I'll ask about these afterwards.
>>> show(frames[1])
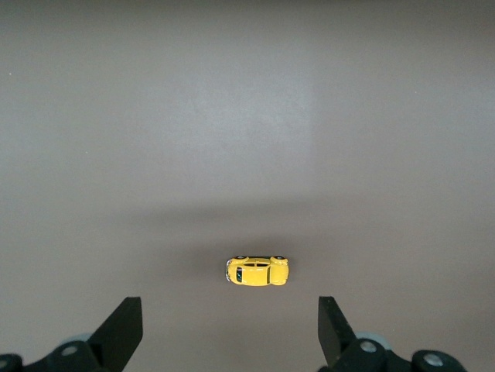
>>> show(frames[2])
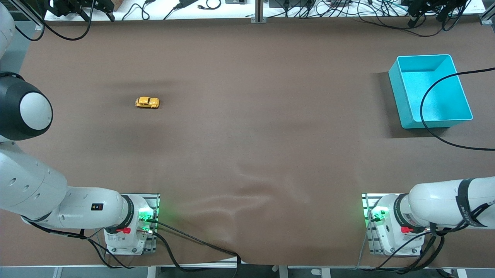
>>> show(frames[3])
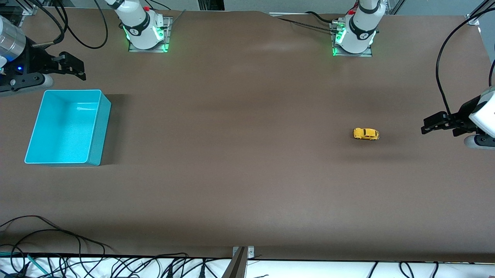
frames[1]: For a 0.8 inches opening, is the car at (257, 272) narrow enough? No
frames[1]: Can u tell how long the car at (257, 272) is The longest side of the car at (257, 272) is approximately 4.2 inches.
